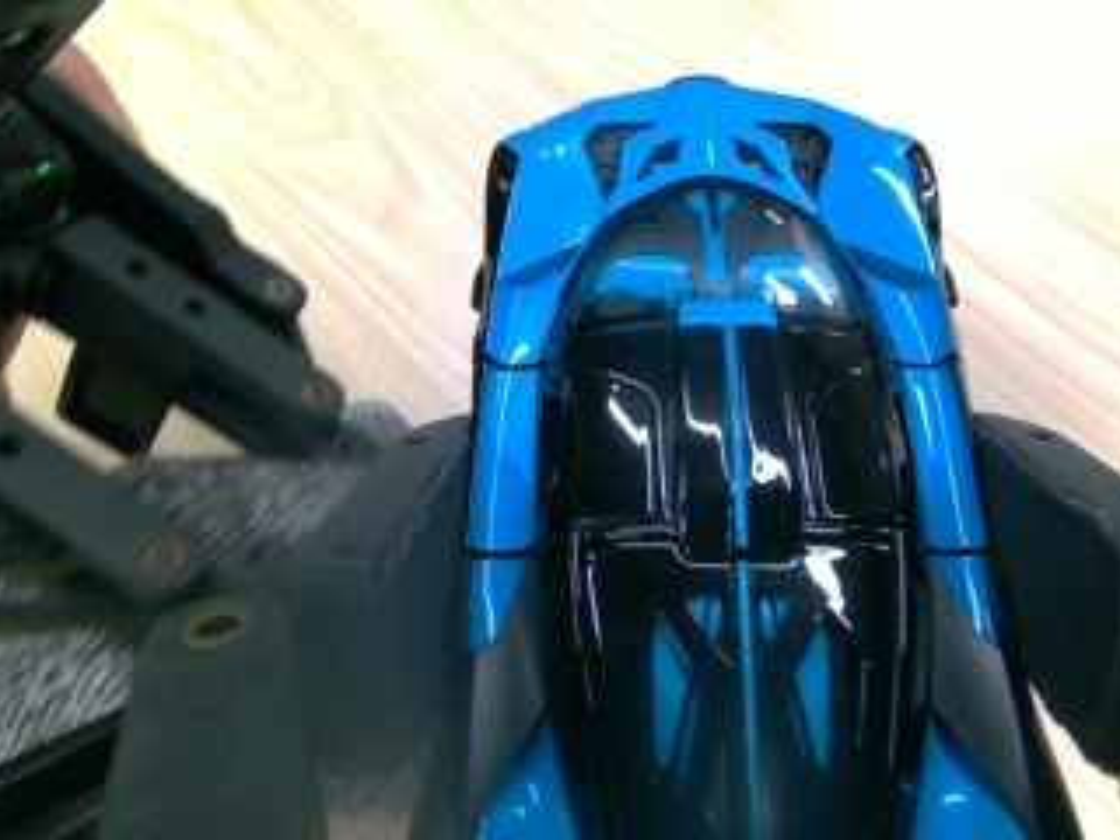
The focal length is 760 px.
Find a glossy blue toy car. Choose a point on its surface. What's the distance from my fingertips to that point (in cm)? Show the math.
Where the fingertips would meet: pixel (710, 463), depth ≈ 11.2 cm
Glossy blue toy car: pixel (726, 495), depth ≈ 7.2 cm
Forward = object depth - fingertip depth = 7.2 - 11.2 = -4.0 cm
Right of the fingertips ≈ -0.2 cm
Down from the fingertips ≈ 0.1 cm
Distance = √(forward² + right² + down²) = √((-4.0)² + (-0.2)² + 0.1²) = 4.0 cm
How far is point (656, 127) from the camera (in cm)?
10.3
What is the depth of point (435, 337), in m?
0.23
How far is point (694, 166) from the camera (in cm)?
9.7
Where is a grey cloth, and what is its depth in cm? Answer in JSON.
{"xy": [40, 680], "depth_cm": 11.4}
